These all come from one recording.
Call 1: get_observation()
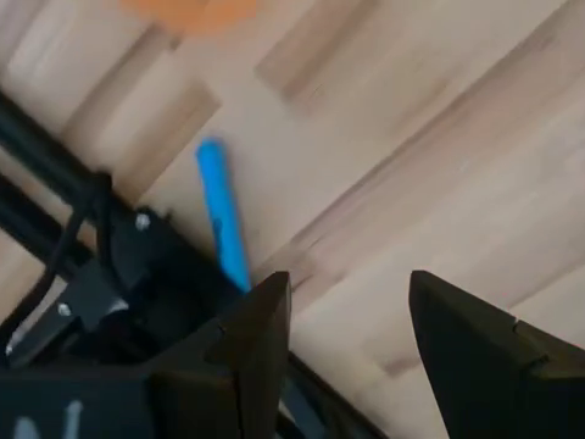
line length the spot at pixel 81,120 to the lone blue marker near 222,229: 11.8 cm
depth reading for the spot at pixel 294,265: 28.1 cm
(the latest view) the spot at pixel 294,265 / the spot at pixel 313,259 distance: 1.5 cm
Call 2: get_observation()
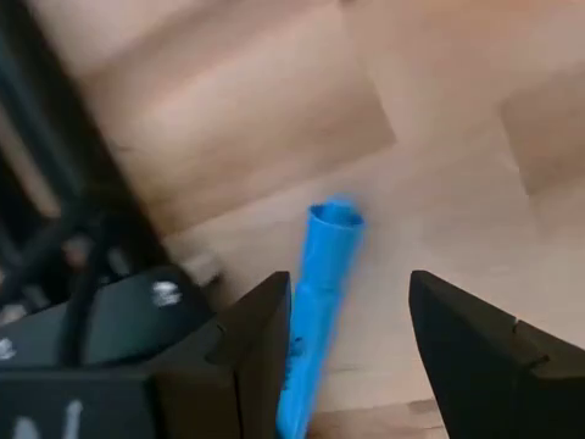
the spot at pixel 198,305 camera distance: 14.1 cm
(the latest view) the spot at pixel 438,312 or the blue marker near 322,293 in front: the spot at pixel 438,312
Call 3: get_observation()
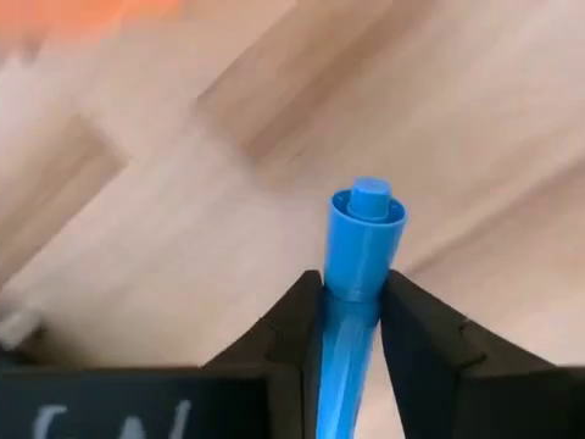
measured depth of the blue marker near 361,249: 8.6 cm
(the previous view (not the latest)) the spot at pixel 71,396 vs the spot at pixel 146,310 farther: the spot at pixel 146,310
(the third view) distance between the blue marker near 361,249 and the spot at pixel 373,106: 5.5 cm
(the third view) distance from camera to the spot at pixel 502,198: 12.8 cm
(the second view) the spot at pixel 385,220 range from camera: 12.8 cm
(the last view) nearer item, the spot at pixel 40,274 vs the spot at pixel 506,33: the spot at pixel 506,33
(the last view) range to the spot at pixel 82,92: 12.8 cm
